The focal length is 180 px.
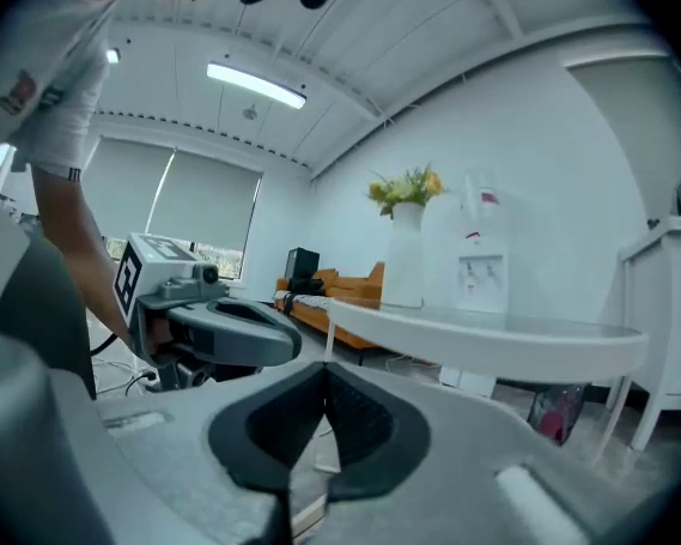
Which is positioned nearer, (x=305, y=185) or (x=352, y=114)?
(x=352, y=114)

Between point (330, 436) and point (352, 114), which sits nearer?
point (330, 436)

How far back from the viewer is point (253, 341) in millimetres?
113

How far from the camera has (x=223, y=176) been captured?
2787 millimetres

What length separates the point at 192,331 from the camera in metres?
0.11

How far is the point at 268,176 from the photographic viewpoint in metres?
3.21

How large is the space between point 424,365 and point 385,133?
9.028ft

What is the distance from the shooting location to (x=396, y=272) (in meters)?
0.40

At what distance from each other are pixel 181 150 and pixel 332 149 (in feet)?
9.41

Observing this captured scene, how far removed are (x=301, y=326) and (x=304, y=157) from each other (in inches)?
123.75

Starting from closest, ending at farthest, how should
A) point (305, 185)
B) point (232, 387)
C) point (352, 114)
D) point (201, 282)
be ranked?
1. point (232, 387)
2. point (201, 282)
3. point (352, 114)
4. point (305, 185)

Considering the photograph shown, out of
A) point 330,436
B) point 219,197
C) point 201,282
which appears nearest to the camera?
point 201,282

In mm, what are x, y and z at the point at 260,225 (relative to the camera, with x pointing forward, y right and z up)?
(3125, -1493, 879)

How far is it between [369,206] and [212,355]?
230.6 cm

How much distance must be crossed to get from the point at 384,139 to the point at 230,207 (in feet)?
9.29

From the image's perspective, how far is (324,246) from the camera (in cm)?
286.5

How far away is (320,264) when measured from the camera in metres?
2.89

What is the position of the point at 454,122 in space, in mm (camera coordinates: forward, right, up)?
(1321, 1142, 1455)

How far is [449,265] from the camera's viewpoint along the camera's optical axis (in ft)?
4.30

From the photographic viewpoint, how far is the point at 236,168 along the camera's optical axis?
2.91 m

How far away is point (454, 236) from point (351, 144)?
88.06 inches

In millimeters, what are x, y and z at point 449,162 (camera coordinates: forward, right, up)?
(1381, 1009, 998)

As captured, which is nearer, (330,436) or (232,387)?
(232,387)
